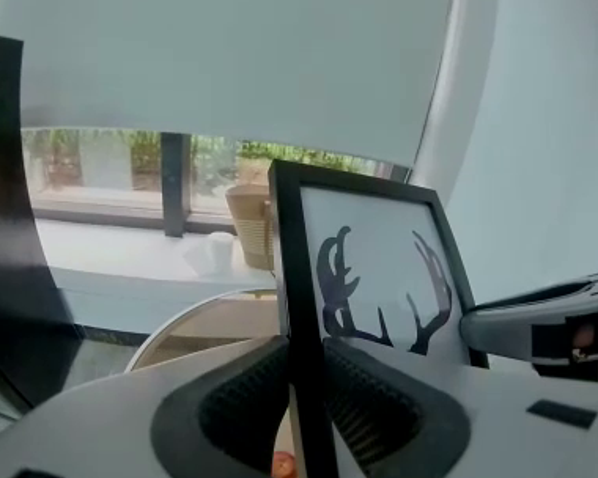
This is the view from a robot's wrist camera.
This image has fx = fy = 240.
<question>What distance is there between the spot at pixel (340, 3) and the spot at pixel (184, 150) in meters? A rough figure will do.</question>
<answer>approximately 0.69 metres</answer>
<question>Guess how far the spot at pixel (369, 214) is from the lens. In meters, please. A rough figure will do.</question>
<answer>approximately 0.15 metres</answer>
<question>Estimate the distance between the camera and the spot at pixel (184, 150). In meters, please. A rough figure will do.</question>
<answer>approximately 0.73 metres</answer>
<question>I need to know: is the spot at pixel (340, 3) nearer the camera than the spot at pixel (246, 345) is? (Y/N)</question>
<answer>N</answer>
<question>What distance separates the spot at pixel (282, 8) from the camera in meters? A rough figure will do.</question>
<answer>approximately 0.51 metres</answer>
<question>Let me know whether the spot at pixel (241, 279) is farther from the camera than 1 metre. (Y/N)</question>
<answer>N</answer>
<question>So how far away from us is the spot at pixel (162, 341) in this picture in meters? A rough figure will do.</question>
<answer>approximately 0.42 metres</answer>
